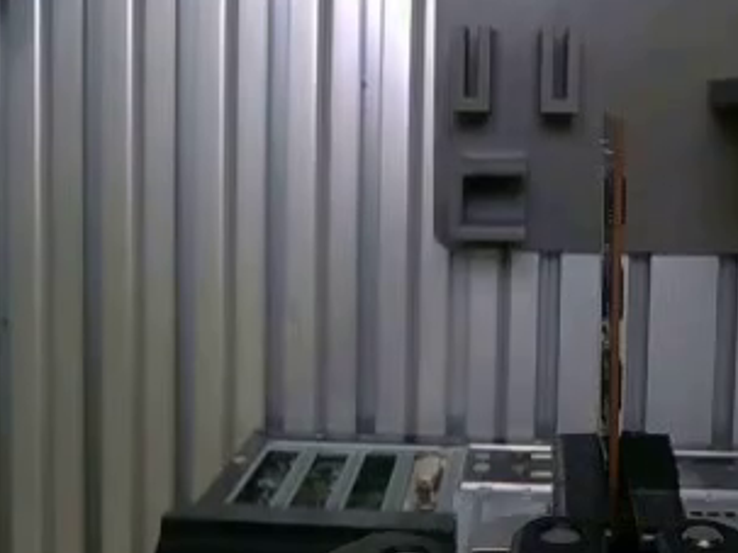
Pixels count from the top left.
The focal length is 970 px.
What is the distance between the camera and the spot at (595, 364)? 41.9 cm
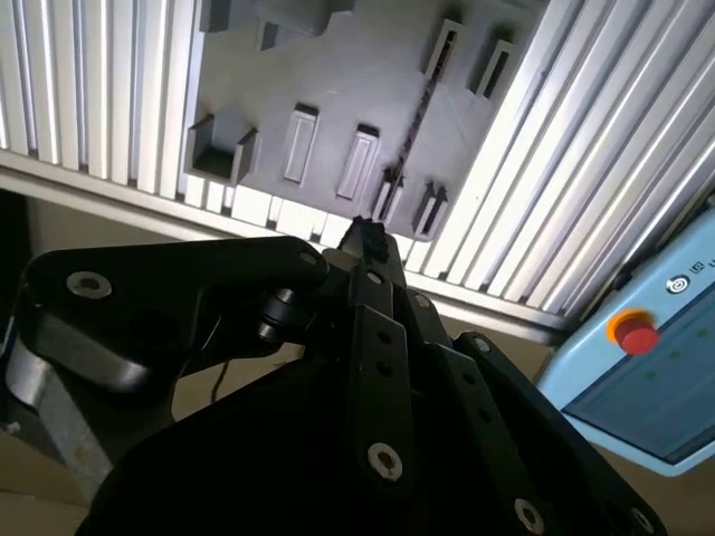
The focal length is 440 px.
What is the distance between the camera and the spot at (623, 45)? 29.3 cm
